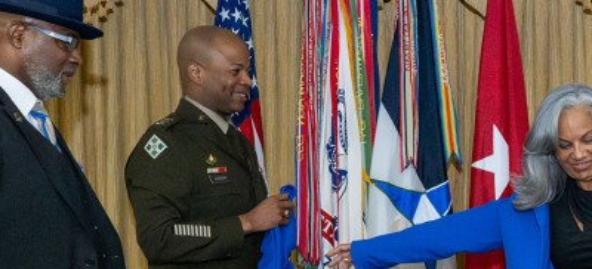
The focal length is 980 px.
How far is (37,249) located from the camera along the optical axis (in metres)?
2.24

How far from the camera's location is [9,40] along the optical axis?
242 cm

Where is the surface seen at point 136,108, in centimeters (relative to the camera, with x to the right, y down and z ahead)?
(-68, -11, 425)

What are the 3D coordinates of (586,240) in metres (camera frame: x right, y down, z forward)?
(0.76, 0.28, 2.51)

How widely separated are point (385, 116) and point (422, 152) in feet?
0.67

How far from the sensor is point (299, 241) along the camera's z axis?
361cm

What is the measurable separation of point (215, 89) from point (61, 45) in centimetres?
87

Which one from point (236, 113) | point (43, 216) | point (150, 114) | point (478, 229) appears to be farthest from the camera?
point (150, 114)

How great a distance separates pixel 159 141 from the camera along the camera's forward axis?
3164 mm

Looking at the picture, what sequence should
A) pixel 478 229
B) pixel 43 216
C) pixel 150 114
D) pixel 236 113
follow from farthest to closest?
pixel 150 114, pixel 236 113, pixel 478 229, pixel 43 216

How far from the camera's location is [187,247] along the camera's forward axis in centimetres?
304

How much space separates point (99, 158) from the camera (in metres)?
4.26

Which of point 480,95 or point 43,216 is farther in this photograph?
point 480,95

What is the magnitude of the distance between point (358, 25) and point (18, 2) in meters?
1.60

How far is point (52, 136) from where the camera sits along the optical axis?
248 centimetres

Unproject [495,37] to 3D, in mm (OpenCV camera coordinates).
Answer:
(789, -385, 3853)

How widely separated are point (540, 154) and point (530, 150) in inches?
1.2

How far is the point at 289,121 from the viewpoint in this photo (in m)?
4.27

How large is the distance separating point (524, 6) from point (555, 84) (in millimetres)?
368

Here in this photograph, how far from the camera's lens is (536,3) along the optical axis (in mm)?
4218

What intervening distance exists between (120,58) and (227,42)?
41.2 inches

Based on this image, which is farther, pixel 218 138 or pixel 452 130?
pixel 452 130

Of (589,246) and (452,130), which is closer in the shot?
(589,246)
